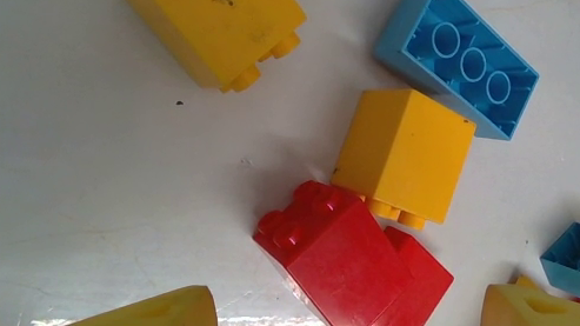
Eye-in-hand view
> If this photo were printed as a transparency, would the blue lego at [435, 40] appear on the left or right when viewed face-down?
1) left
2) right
1
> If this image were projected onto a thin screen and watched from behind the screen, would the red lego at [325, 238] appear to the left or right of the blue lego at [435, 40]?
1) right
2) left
1
